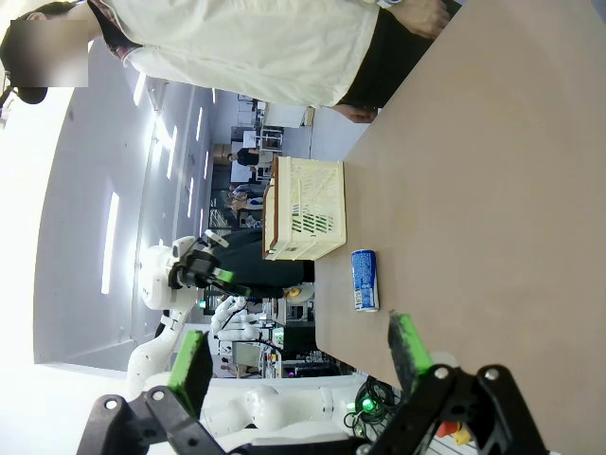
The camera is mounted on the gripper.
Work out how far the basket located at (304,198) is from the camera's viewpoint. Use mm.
952 millimeters
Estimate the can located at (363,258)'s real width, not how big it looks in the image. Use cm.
5.1 centimeters
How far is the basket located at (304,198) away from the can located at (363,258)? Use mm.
291 millimeters
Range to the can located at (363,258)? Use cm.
74.1 centimeters
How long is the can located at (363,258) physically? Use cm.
13.5 centimeters
